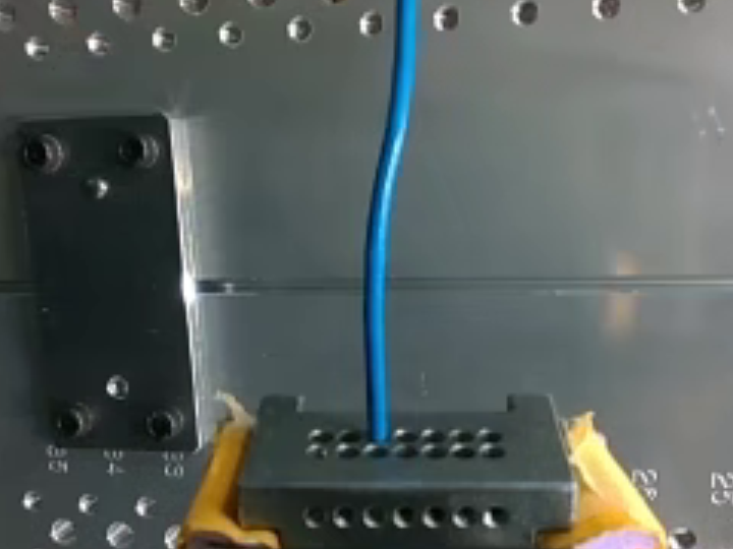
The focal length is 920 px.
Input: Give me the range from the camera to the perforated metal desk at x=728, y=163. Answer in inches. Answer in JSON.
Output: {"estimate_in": 9.0}
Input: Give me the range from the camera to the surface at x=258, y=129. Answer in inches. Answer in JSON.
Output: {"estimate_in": 10.2}
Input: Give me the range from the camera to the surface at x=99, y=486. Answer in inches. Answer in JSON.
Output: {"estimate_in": 11.4}
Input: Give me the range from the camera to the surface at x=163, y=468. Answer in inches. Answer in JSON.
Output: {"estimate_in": 11.2}
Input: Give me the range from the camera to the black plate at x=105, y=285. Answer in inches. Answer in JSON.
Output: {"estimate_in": 10.8}
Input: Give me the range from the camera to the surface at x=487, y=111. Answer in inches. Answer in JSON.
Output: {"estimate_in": 9.5}
